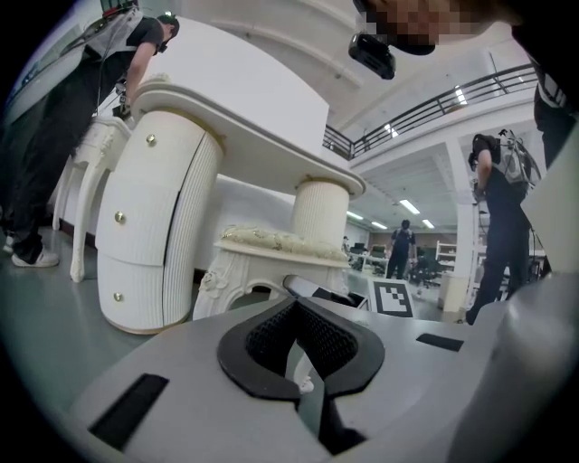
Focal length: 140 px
nearest to cam (the stool located at 272,244|the spot at 310,293) ... the spot at 310,293
closer to viewer the spot at 320,140 vs the spot at 340,332 ... the spot at 340,332
camera range to the spot at 317,256 ... 23 cm
distance from camera to the spot at 293,307 ... 10 cm
depth reading for the spot at 336,156 ... 276 cm
the spot at 340,332–the stool located at 272,244 distance ... 15 cm
